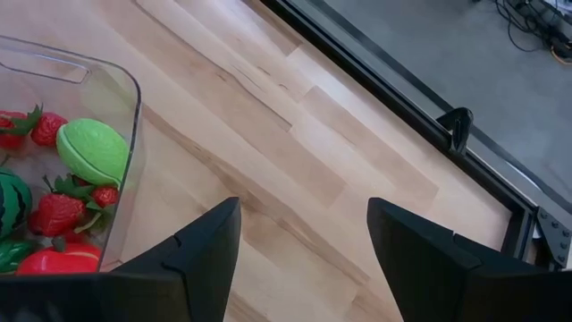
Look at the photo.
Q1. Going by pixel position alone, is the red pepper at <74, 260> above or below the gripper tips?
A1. The red pepper at <74, 260> appears below the gripper tips in the image.

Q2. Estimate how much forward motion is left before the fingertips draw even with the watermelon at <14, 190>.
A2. I'd say 10.4 centimetres.

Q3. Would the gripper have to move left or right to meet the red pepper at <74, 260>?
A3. Looks like left.

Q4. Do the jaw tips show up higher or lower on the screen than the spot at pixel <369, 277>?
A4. The jaw tips are higher in the photo.

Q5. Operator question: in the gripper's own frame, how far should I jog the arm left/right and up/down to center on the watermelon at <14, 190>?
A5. Shift 22.0 centimetres left and 4.6 centimetres down.

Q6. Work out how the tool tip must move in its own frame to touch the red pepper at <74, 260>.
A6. Shift 16.9 centimetres left, 9.2 centimetres down and 8.0 centimetres forward.

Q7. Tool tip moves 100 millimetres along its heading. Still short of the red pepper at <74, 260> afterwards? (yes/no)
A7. No

